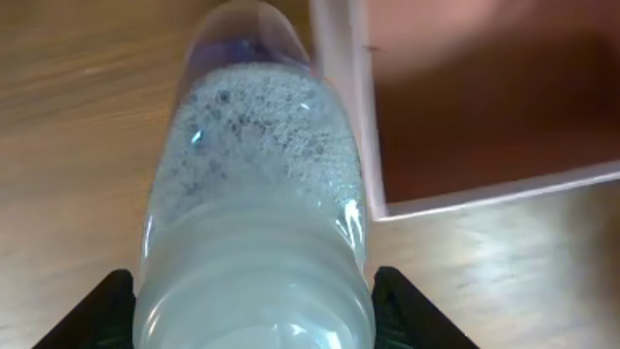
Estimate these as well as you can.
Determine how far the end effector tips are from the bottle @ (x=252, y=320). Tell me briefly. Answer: Looks like 1.8 centimeters.
